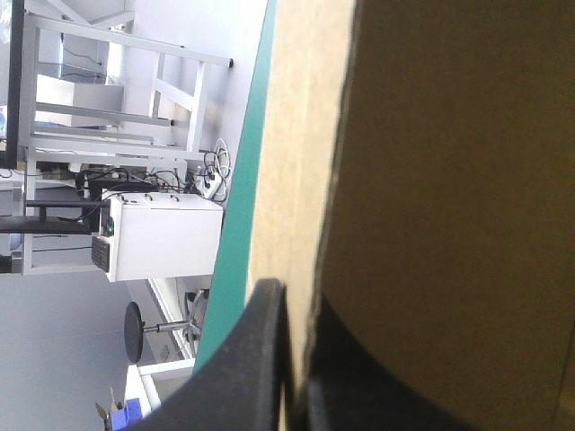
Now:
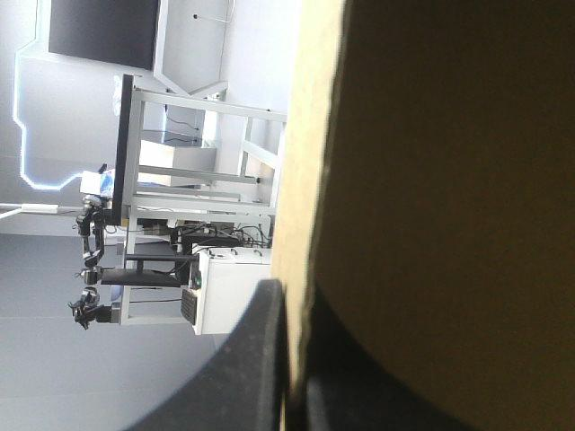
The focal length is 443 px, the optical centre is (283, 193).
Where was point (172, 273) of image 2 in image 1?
[80, 220]
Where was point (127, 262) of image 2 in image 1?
[27, 209]
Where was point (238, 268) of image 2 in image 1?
[154, 213]
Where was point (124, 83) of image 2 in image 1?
[14, 7]
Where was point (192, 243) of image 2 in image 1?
[102, 189]
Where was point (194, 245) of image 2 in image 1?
[104, 191]
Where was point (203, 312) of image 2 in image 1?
[117, 259]
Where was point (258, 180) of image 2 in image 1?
[172, 123]
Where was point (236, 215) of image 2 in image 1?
[149, 159]
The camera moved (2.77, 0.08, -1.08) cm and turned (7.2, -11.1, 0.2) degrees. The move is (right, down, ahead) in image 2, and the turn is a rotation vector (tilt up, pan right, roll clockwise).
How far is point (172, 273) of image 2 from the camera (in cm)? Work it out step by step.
In image 1: (80, 220)
Lens distortion: small
Corrected for the turn = (80, 220) rotated by (-7.2, 11.1, -0.2) degrees = (175, 274)
Parallax in x = 175 - 172 = 3 px, too small to triangulate
Estimated depth: about 285.9 cm
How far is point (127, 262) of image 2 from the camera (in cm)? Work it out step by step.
In image 1: (27, 209)
Lens distortion: small
Corrected for the turn = (27, 209) rotated by (-7.2, 11.1, -0.2) degrees = (129, 262)
Parallax in x = 129 - 127 = 2 px, too small to triangulate
Estimated depth: about 265.5 cm
